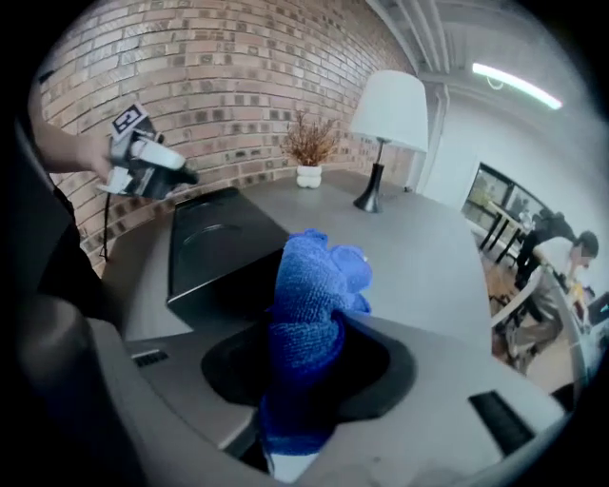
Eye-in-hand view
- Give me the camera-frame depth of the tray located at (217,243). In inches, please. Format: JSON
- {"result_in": 5.9}
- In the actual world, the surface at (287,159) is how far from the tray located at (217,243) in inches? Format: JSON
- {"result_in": 29.1}
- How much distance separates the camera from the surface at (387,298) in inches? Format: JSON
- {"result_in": 7.4}
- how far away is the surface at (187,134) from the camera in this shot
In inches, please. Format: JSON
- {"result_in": 14.7}
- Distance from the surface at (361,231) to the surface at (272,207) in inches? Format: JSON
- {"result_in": 9.7}
